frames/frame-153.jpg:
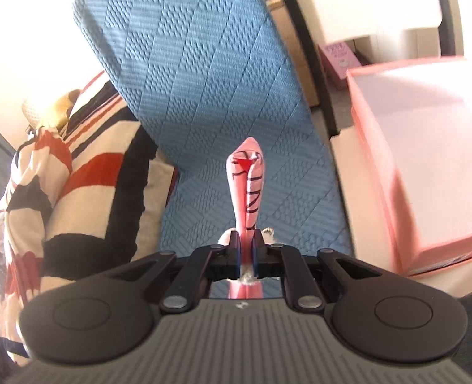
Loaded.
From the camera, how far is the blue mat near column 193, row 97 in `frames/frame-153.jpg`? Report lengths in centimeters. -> 40.5cm
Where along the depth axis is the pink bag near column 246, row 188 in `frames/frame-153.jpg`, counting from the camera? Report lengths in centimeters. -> 11.0cm
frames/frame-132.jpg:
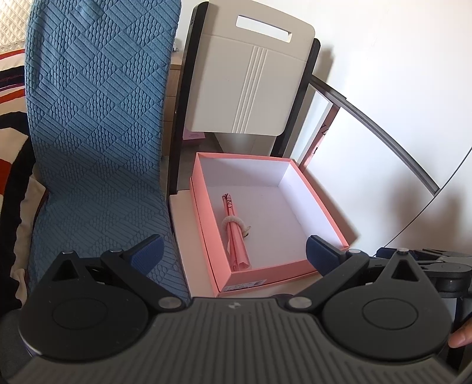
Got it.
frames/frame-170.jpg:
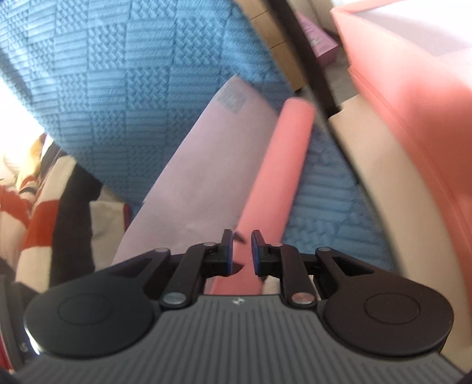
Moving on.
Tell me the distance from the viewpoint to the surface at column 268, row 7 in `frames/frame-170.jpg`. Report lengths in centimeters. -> 15.2cm
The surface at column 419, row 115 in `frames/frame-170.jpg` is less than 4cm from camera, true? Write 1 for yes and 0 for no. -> 0
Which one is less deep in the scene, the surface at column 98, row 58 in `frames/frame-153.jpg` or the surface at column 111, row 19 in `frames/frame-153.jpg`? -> the surface at column 111, row 19 in `frames/frame-153.jpg`
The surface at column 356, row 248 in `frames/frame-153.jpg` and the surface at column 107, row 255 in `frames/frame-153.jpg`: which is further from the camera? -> the surface at column 107, row 255 in `frames/frame-153.jpg`
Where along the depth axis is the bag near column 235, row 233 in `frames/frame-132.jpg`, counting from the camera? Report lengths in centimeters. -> 51.7cm
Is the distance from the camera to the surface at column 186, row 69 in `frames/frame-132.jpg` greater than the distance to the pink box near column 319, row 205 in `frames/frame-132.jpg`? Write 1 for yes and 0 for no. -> 0
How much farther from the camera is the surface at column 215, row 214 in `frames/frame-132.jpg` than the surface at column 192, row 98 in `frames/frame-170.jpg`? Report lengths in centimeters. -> 35.4cm
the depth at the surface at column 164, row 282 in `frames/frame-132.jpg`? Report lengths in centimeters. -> 42.6cm
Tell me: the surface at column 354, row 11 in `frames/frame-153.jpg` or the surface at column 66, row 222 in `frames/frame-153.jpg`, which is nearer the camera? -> the surface at column 354, row 11 in `frames/frame-153.jpg`
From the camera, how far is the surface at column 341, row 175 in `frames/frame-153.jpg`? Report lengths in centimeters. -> 35.0cm
